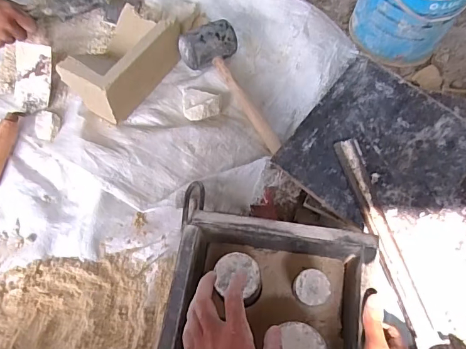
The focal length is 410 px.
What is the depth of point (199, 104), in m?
0.722
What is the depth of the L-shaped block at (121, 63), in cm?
72.4
